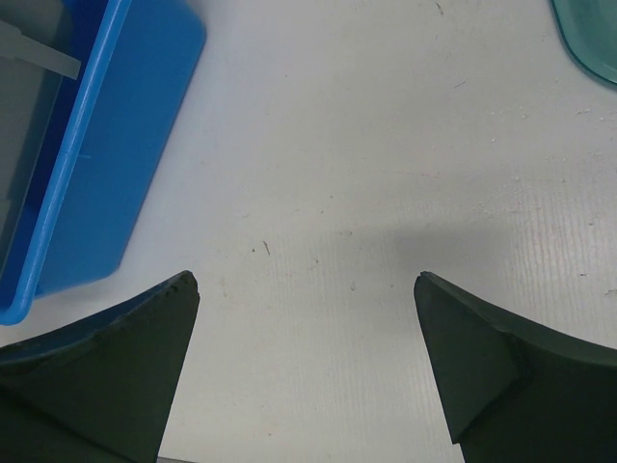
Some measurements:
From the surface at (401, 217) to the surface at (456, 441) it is 23.4 cm.
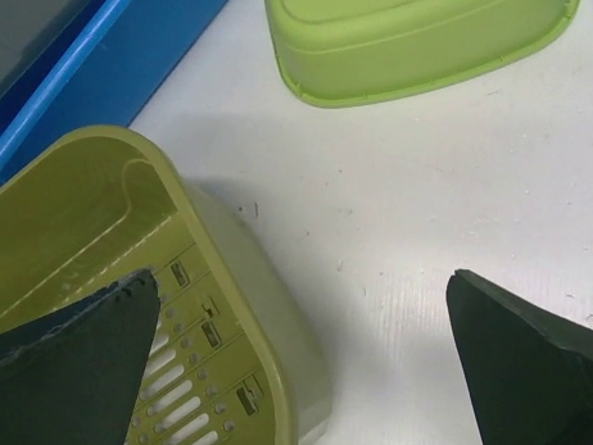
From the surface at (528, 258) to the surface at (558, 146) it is 9.3 cm.
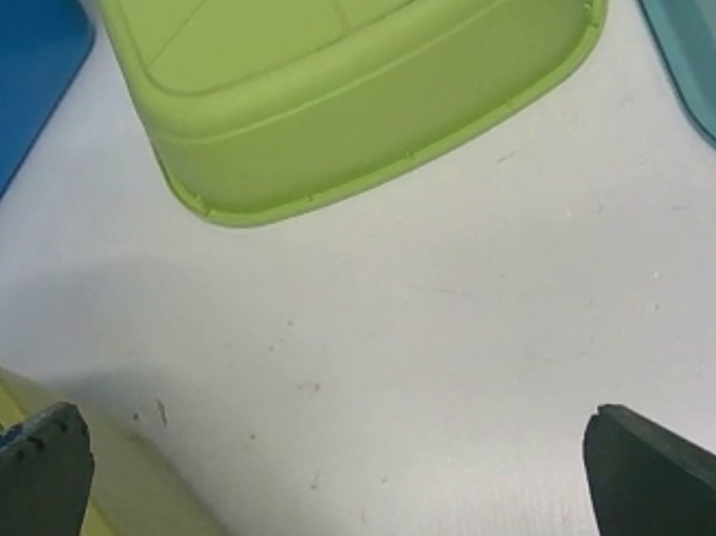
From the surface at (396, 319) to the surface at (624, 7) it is 20.6 cm.
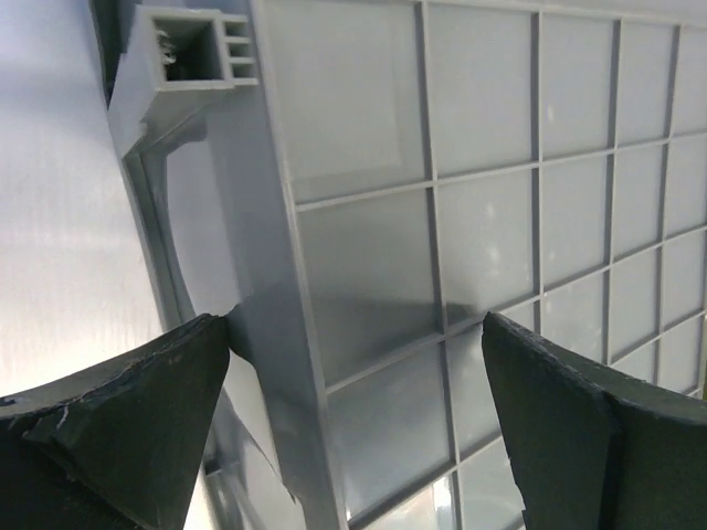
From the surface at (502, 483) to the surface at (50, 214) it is 24.3 cm.
